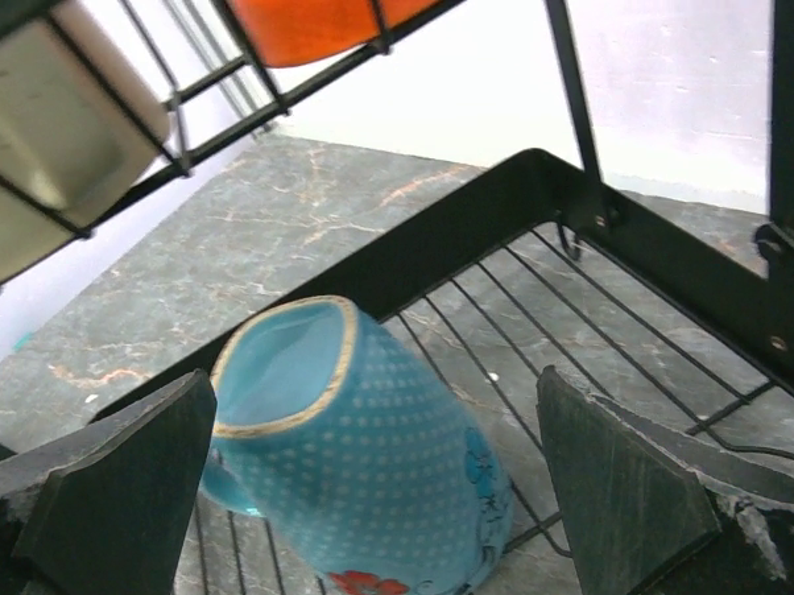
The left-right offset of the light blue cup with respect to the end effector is 0.6 cm to the left.
